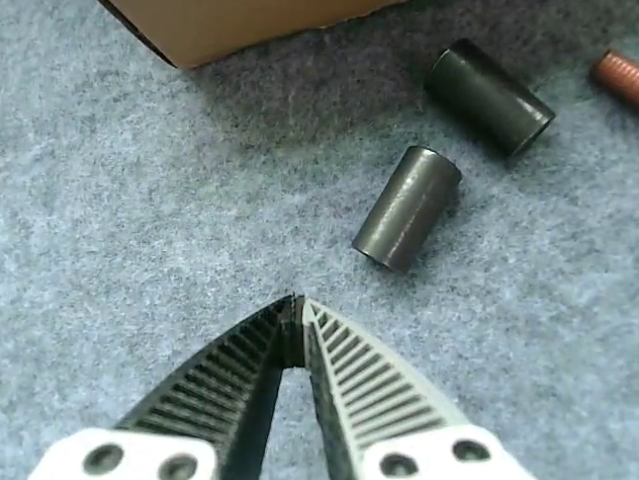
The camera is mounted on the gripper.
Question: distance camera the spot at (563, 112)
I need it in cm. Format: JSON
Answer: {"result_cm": 12.9}

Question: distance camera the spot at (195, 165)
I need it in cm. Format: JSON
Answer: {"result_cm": 14.1}

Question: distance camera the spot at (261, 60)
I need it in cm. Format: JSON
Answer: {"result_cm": 14.0}

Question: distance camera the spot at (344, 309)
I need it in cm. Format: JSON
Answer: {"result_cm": 13.5}

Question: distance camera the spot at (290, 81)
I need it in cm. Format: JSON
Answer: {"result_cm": 13.8}

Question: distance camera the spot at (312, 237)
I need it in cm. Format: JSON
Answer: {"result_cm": 13.7}

